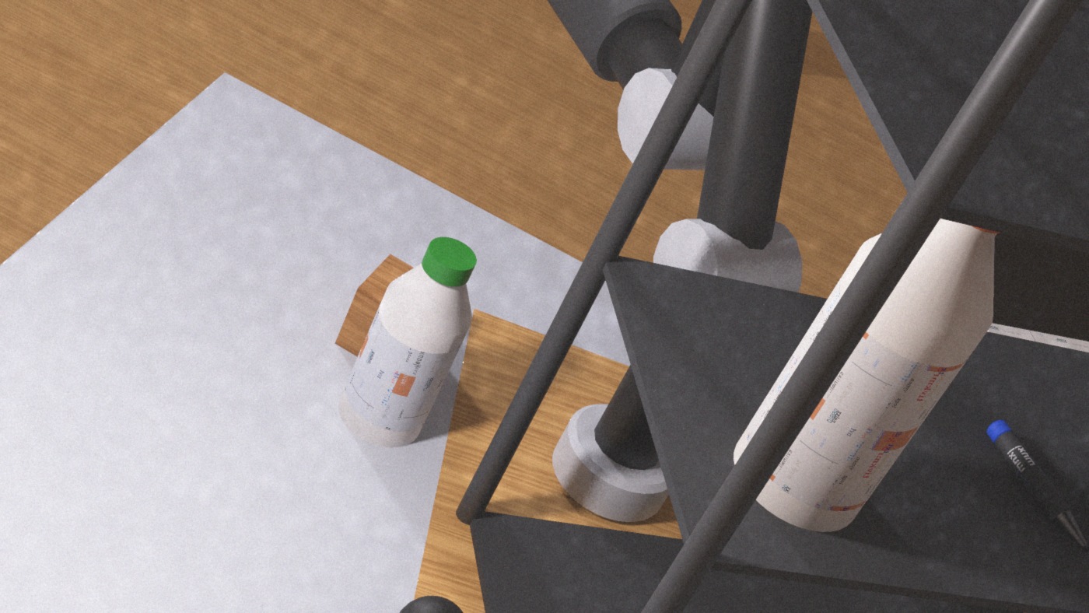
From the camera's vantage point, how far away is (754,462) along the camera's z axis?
0.734 meters

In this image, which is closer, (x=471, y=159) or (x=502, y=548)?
(x=502, y=548)

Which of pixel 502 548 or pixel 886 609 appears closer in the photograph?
pixel 502 548

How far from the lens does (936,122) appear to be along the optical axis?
0.716 m

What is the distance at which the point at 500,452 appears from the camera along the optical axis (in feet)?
3.343

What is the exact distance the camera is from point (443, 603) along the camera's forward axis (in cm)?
94.2

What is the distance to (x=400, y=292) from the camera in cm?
102.9

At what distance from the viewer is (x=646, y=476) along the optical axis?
3.603 ft

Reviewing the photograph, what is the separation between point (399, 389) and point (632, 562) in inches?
7.14

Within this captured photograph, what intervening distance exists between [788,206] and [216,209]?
229.2 cm

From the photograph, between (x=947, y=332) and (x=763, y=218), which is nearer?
(x=947, y=332)

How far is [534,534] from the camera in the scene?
1.063 m

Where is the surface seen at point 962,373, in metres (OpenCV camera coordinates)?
(0.238, 0.038, 0.984)

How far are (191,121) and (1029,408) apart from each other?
24.90 inches

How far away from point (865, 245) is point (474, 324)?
0.474 meters

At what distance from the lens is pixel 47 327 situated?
104.8 centimetres

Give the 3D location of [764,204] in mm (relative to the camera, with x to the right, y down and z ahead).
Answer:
(127, -59, 1000)
